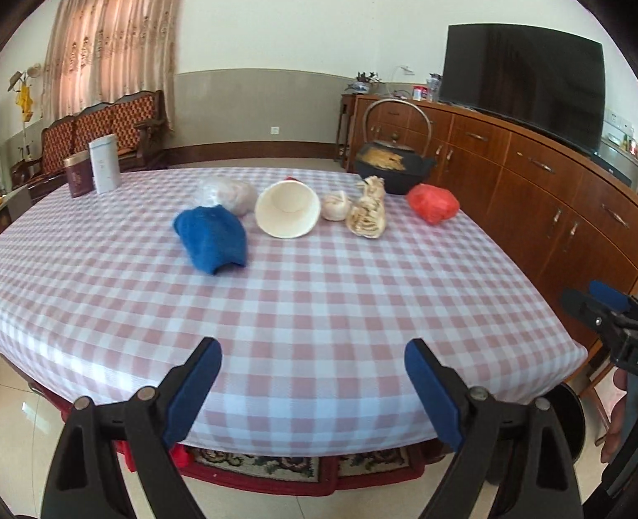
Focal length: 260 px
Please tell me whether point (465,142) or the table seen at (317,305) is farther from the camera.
Point (465,142), by depth.
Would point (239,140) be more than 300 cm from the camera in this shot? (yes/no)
no
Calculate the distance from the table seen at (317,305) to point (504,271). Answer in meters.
Estimated: 0.277 m.
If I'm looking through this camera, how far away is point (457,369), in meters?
Roughly 0.162 m.
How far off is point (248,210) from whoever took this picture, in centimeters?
Maybe 33.5 cm.
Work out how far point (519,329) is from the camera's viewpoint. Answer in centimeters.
About 19.9 cm.
